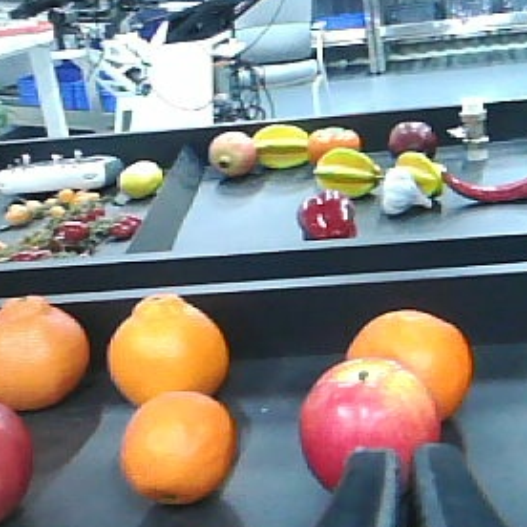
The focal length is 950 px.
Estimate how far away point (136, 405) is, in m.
0.79
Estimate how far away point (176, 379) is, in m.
0.77
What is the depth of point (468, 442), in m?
0.70
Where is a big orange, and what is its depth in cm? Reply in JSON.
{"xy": [413, 356], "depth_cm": 68.9}
